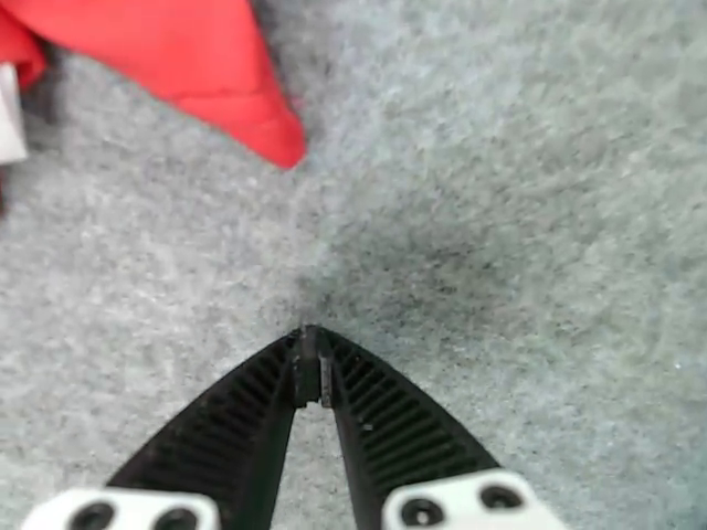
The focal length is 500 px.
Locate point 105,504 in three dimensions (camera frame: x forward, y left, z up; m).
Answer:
(0.073, 0.034, -0.035)

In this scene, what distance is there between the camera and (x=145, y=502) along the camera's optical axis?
0.07m

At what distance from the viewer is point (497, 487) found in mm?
76

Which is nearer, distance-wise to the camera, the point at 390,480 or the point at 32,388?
the point at 390,480

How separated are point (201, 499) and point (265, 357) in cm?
4.0

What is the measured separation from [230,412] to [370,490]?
3.1cm

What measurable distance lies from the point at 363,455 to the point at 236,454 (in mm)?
22

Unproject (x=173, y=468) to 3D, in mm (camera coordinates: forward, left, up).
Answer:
(84, 28, -34)

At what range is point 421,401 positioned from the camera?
9.8 cm

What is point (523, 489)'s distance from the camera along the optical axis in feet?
0.25

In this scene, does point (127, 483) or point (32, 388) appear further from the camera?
point (32, 388)

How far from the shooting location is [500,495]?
0.250 feet

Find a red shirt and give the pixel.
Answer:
[166, 56]

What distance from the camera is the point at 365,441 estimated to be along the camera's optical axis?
0.09 metres

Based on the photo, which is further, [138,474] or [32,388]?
[32,388]

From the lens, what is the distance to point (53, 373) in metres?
0.14

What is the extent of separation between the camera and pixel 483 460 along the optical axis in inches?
3.34
